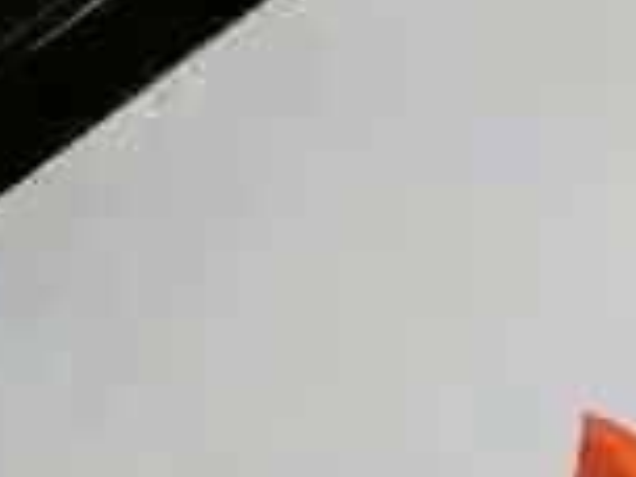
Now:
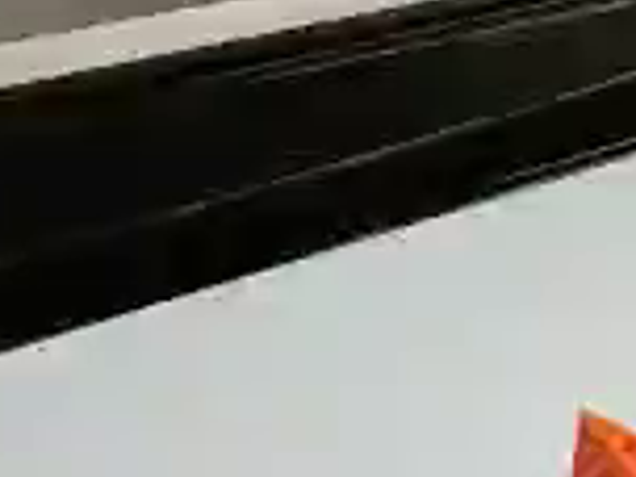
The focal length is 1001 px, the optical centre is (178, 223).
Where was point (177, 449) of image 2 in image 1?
[260, 310]
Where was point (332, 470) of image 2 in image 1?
[427, 301]
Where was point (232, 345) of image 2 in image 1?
[295, 194]
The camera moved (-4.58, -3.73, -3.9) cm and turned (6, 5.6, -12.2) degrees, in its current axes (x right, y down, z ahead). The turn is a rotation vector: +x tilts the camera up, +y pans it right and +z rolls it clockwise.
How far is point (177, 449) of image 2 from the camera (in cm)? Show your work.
In image 1: (260, 310)
Lens distortion: small
With the camera's turn undone = (260, 310) rotated by (-6, -5.6, 12.2) degrees = (131, 421)
Parallax in x = 131 - 177 = -46 px
Pixels from centre = 131 - 178 = -47 px
Depth = (focal length × move right - pixels from centre × move ahead) / parallax = (1001 × (-4.58) - (-47) × (-3.9)) / (-46) = (-4584.58 - 183.3) / (-46) = -4767.88 / (-46) = 103.6 cm
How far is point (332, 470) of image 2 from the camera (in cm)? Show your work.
In image 1: (427, 301)
Lens distortion: small
With the camera's turn undone = (427, 301) rotated by (-6, -5.6, 12.2) degrees = (296, 445)
Parallax in x = 296 - 332 = -36 px
Pixels from centre = 296 - 178 = 118 px
Depth = (focal length × move right - pixels from centre × move ahead) / parallax = (1001 × (-4.58) - 118 × (-3.9)) / (-36) = (-4584.58 - (-460.2)) / (-36) = -4124.38 / (-36) = 114.6 cm
